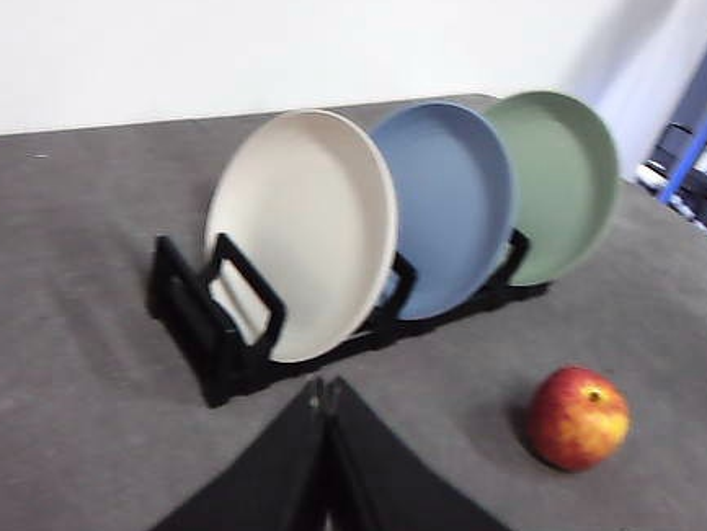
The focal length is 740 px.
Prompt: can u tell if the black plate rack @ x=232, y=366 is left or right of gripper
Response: Left

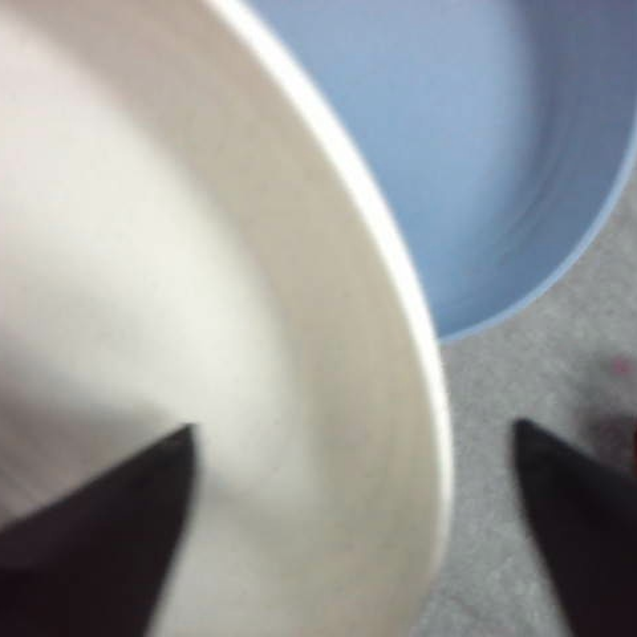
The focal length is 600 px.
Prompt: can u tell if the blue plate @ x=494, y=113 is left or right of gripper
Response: Right

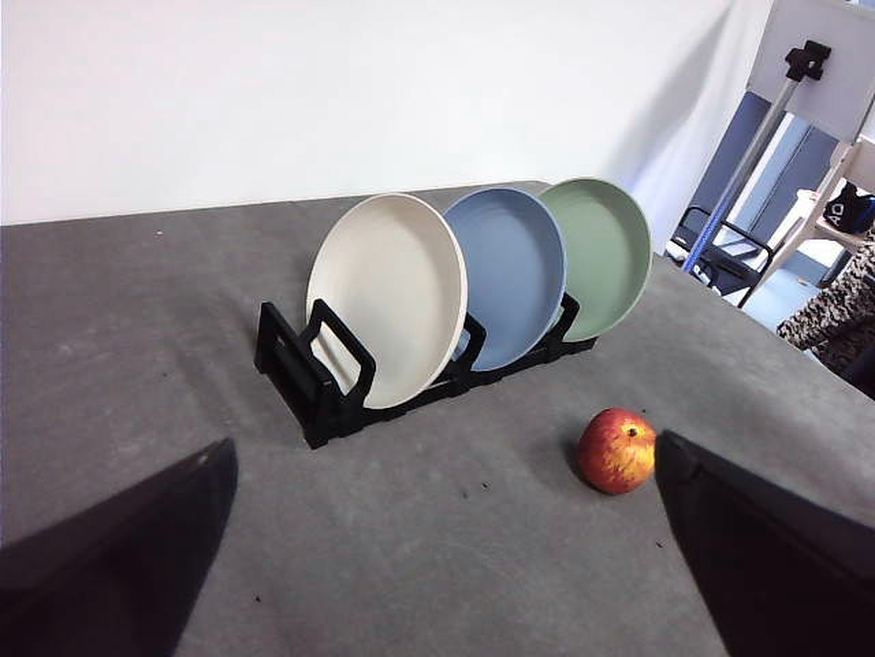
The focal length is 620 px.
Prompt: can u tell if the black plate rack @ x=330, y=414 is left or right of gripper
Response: Left

